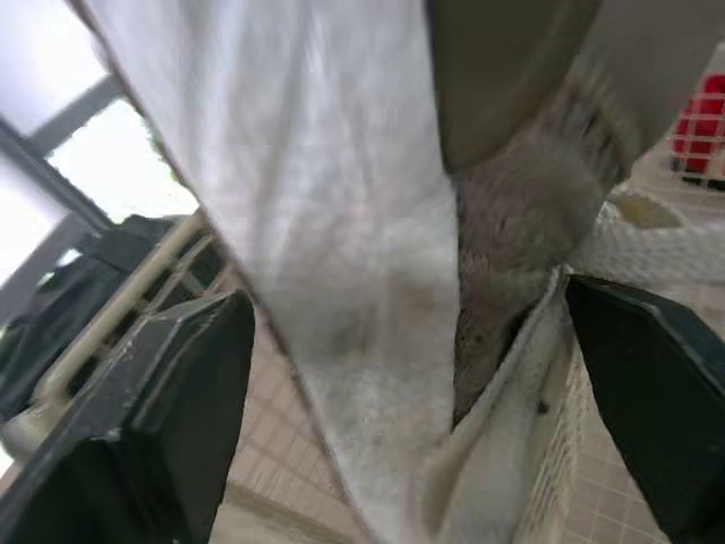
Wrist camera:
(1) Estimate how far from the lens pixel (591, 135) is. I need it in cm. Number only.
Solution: 7.9
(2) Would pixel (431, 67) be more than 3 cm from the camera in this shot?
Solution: yes
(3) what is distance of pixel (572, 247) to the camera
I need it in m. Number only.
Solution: 0.092
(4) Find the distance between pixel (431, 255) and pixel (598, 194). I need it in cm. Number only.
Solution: 3.7
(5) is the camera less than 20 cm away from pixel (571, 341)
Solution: yes
